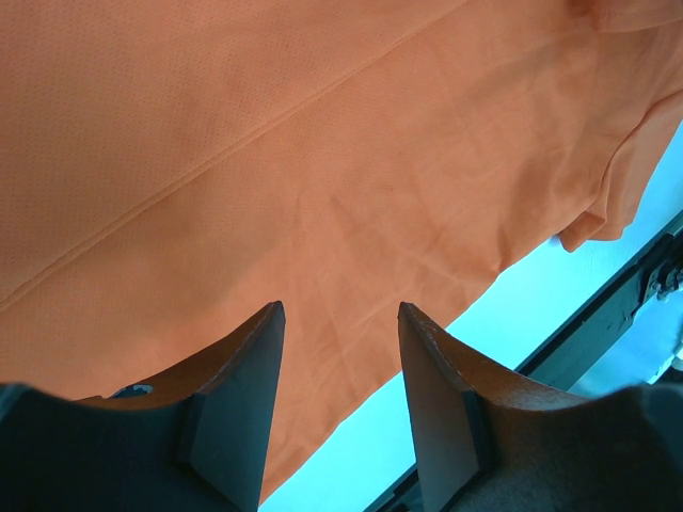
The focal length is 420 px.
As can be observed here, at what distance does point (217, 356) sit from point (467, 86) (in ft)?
0.62

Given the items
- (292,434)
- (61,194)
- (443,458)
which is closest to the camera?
(443,458)

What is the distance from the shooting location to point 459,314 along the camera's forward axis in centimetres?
30.4

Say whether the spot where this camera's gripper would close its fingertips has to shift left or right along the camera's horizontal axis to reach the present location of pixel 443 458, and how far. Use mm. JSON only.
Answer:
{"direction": "right", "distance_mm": 22}

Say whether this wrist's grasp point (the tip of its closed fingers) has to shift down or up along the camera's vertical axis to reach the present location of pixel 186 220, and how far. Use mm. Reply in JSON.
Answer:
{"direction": "up", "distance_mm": 34}

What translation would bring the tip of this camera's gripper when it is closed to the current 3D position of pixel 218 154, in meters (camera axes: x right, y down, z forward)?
(-0.046, -0.058, 0.009)

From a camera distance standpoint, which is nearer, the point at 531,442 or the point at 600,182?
the point at 531,442

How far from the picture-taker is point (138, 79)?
13.3cm

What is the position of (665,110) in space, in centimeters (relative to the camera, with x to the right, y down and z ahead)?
(26.5, -12.6, 34.2)

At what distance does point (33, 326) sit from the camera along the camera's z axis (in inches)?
5.91

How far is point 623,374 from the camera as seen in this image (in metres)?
0.74

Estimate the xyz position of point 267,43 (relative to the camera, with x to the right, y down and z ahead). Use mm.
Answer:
(-28, -79, 149)

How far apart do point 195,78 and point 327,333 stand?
0.15 metres

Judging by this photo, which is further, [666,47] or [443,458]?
[666,47]

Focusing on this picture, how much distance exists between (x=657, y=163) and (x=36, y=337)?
0.50 meters

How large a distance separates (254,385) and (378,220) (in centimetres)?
13.6

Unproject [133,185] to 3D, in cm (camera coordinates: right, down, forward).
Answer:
(-7.4, -2.7, 14.6)

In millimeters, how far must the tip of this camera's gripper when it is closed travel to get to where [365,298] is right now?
96

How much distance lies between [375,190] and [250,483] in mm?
149

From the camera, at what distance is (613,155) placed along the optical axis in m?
0.33

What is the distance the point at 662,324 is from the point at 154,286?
83.6 cm

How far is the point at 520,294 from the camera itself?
36.4 cm

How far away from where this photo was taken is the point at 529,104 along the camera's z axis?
9.69 inches

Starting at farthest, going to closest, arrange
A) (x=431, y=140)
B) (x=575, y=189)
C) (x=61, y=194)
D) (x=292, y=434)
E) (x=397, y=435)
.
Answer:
(x=397, y=435), (x=575, y=189), (x=292, y=434), (x=431, y=140), (x=61, y=194)

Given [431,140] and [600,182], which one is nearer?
[431,140]

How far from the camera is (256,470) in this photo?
0.350ft

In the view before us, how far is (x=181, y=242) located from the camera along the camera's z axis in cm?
16.7
